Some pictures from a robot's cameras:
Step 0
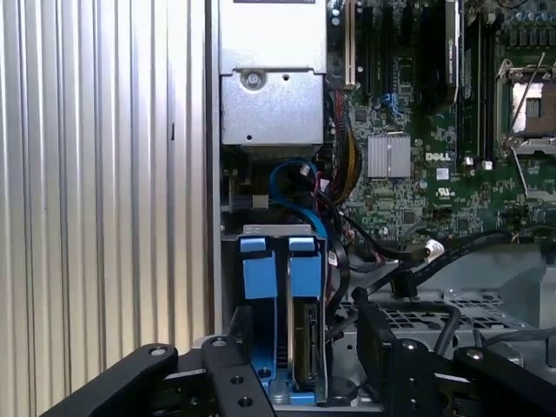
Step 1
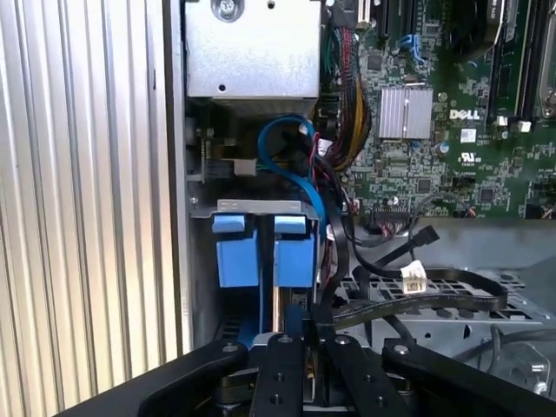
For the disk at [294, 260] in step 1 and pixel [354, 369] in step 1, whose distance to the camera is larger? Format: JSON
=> {"result": "disk at [294, 260] in step 1"}
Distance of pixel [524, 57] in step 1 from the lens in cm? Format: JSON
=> {"result_cm": 26.5}
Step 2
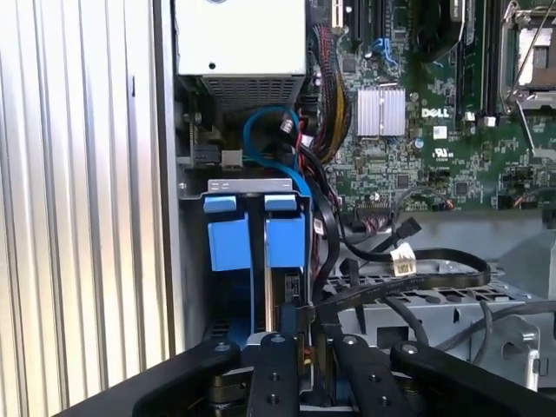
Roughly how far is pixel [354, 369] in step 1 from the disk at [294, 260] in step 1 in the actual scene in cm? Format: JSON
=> {"result_cm": 9.4}
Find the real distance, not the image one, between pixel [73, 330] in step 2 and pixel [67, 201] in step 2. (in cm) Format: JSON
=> {"result_cm": 12.8}
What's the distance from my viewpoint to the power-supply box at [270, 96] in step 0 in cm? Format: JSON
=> {"result_cm": 20.9}
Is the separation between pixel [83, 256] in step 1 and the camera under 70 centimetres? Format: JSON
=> {"result": true}
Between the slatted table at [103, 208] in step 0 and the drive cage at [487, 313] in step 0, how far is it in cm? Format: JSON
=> {"result_cm": 40.7}
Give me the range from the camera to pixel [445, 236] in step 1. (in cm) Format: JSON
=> {"result_cm": 33.0}
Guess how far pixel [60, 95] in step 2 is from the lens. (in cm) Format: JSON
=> {"result_cm": 31.6}
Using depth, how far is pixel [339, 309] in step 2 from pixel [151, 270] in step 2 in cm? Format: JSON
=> {"result_cm": 21.2}
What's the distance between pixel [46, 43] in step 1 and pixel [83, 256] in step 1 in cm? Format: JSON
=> {"result_cm": 20.6}
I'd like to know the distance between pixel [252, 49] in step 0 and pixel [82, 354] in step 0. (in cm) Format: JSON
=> {"result_cm": 37.1}
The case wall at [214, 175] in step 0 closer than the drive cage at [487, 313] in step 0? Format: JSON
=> {"result": true}
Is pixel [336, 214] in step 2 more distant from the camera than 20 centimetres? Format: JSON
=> {"result": true}
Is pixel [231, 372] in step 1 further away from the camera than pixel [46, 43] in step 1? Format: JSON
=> {"result": false}
